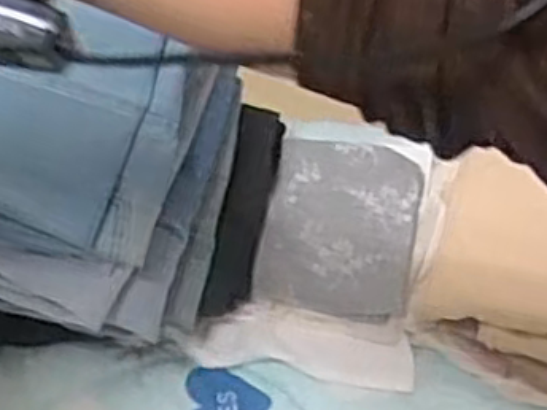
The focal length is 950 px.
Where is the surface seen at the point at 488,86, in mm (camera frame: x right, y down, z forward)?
(69, -37, 297)

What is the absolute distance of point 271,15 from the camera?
34.2cm

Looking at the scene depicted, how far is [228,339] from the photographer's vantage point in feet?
3.15

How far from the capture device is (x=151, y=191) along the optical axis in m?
0.81

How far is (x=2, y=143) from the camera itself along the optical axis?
2.533ft

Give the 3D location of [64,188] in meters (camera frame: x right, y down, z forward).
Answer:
(-0.166, -0.013, 0.779)

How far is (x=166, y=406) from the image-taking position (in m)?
0.94

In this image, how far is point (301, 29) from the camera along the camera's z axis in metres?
0.34

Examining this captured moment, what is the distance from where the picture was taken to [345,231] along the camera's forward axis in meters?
0.97

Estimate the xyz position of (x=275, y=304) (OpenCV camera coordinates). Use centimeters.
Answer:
(0.4, 10.1, 96.3)

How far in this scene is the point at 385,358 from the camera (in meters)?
0.92

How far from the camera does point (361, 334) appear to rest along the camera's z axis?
0.93 metres
